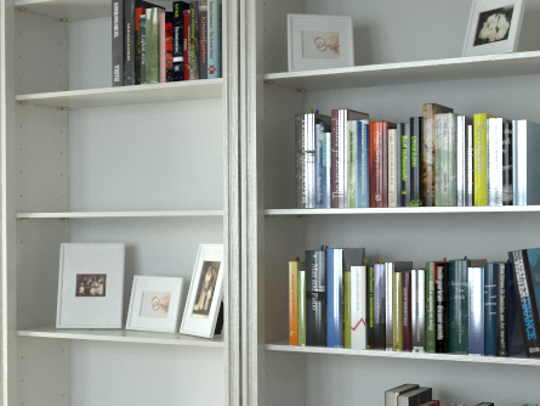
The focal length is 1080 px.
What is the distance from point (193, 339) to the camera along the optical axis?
133 inches

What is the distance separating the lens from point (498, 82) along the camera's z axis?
3275 mm

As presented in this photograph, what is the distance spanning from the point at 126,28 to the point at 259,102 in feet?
1.88

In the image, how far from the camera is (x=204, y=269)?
11.6 feet

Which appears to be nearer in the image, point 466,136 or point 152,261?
point 466,136

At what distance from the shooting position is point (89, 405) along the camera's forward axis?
156 inches

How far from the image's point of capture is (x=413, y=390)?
3155mm

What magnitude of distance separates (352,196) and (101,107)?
3.98 feet

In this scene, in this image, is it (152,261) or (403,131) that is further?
(152,261)

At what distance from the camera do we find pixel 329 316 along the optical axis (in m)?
3.19

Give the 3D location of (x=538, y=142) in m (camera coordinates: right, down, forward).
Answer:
(0.75, -0.17, 3.07)

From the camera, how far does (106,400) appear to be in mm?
3915

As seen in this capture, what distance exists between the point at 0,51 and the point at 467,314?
5.99 feet

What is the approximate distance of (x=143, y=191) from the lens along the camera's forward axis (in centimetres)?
385

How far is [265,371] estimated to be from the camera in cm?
329

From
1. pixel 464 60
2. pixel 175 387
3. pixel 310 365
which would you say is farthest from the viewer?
pixel 175 387

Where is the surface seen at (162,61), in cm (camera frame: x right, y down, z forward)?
(-35, -45, 344)

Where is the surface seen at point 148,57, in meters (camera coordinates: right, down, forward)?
(-0.39, -0.46, 3.45)

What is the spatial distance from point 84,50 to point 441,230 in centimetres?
152

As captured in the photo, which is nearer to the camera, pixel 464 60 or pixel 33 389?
pixel 464 60

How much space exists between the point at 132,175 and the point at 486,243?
131 cm

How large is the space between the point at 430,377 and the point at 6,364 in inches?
56.3

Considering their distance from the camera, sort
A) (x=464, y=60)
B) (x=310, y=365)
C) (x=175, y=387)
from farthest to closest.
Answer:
1. (x=175, y=387)
2. (x=310, y=365)
3. (x=464, y=60)
